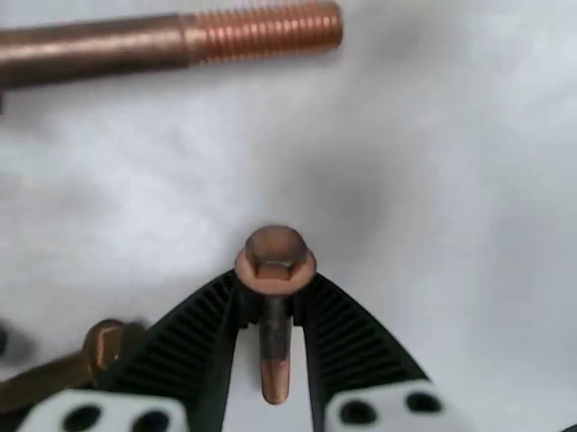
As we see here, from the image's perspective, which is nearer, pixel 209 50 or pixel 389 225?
pixel 209 50

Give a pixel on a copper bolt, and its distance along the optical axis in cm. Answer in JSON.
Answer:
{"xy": [275, 263], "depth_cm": 10.4}

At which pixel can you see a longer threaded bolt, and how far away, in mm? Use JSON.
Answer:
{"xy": [170, 40], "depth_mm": 80}

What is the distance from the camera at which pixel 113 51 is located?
7.9 centimetres

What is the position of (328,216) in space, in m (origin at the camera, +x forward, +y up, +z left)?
(0.114, 0.000, -0.011)

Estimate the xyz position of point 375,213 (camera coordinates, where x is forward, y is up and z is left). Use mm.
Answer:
(116, 1, -25)

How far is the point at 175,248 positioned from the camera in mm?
111

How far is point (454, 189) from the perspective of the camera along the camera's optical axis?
0.376 ft

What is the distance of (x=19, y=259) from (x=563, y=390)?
221 mm

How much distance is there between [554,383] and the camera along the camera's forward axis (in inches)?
7.09

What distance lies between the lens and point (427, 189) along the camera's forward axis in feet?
0.372

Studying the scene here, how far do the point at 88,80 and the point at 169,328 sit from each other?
0.194 feet

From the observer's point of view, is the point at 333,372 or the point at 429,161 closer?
the point at 333,372

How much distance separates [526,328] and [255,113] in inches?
5.21

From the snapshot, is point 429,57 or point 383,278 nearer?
point 429,57

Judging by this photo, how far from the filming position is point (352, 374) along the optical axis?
87 mm

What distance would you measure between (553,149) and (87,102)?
11.9 centimetres

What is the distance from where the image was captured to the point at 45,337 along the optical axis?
0.121 metres

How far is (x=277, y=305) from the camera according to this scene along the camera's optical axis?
0.113m
